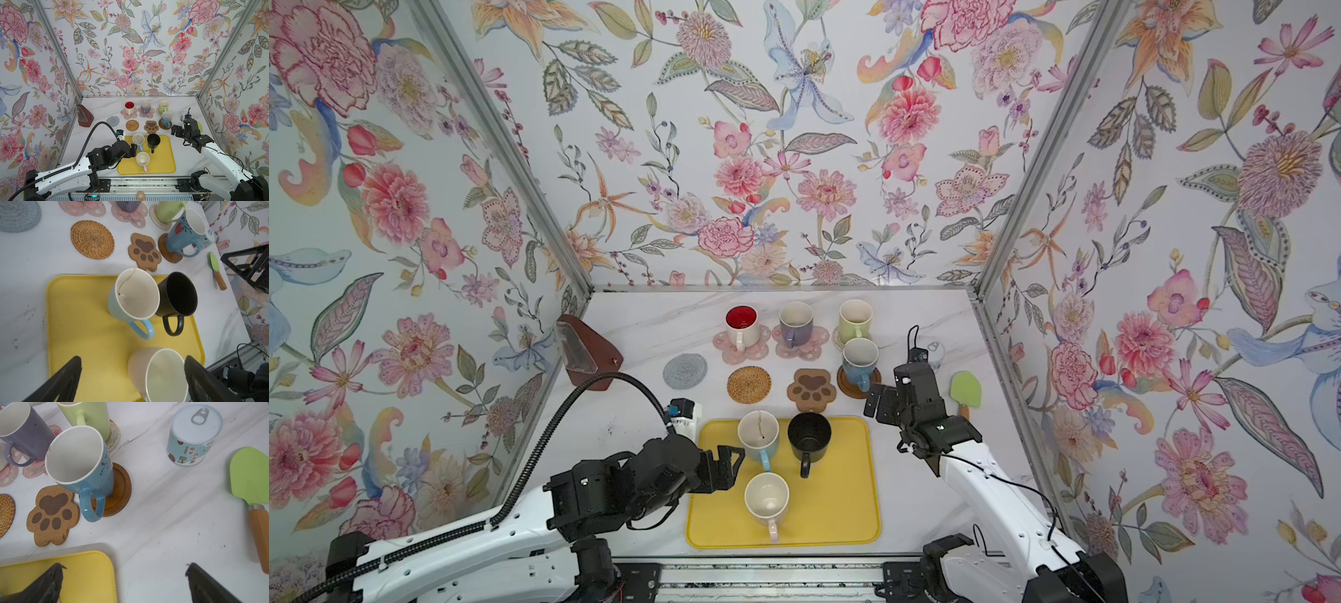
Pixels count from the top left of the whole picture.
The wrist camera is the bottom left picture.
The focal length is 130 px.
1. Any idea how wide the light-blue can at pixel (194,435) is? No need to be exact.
0.07 m
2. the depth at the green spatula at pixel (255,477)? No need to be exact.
0.21 m
